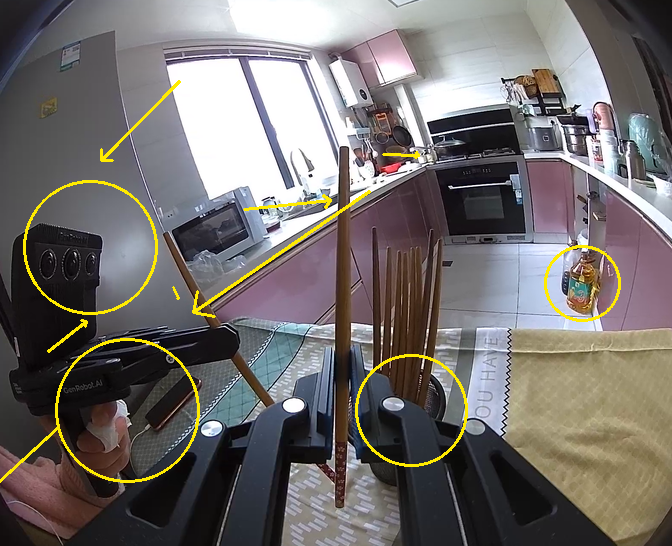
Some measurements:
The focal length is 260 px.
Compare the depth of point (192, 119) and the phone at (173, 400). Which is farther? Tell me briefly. Point (192, 119), I'd say.
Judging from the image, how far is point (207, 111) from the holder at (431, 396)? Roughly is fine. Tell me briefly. 1.8 meters
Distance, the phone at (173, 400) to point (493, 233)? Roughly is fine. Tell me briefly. I get 2.5 meters.
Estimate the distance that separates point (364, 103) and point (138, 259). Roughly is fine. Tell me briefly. Just about 2.4 meters.
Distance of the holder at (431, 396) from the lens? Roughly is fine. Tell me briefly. Roughly 0.2 meters from the viewpoint.
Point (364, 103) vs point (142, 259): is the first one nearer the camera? No
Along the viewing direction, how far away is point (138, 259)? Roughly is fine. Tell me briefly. The camera is 0.5 meters from point (138, 259).
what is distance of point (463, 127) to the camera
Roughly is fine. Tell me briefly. The camera is 2.0 meters from point (463, 127).
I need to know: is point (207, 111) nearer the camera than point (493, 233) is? Yes
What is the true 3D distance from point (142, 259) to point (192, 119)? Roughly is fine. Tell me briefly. roughly 1.2 meters
